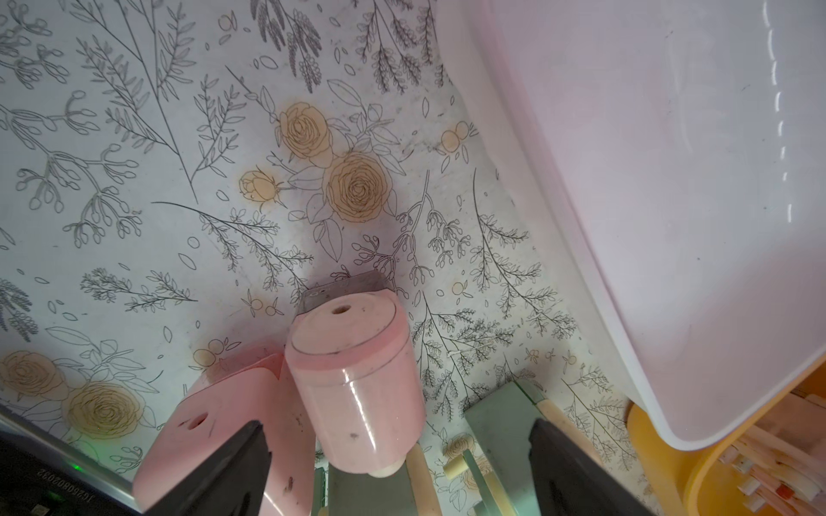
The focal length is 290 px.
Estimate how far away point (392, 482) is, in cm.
16.8
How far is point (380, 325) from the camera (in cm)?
11.9
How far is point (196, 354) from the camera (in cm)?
18.1
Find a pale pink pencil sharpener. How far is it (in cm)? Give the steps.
Position in the image: (348, 353)
Opposite edges: (302, 398), (418, 374)
Size in pixels = sqrt((418 - 302)**2 + (398 - 374)**2) = 118 px
Physical size ~ 4.9 cm
Distance from the camera = focal length * physical size / size in pixels = 290 * 4.9 / 118 = 12.0 cm
